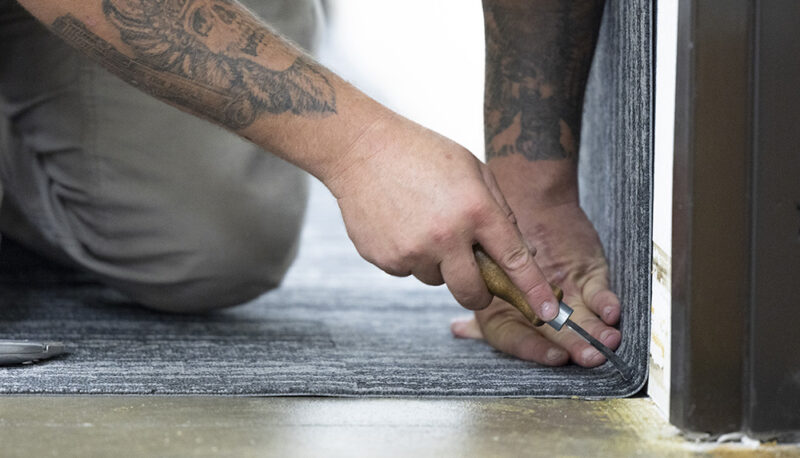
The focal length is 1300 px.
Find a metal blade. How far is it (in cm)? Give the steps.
Pixel: (603, 350)
Endpoints: (567, 320), (632, 376)
Apparent size = √((632 − 567)² + (376 − 320)²) = 86 px
True size ≈ 5.7 cm
Depth = focal length × true size ÷ apparent size = 1300 × 5.7 ÷ 86 = 86.2 cm
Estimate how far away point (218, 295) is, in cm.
114.9
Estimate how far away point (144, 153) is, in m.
1.12
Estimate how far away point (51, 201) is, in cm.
115.7
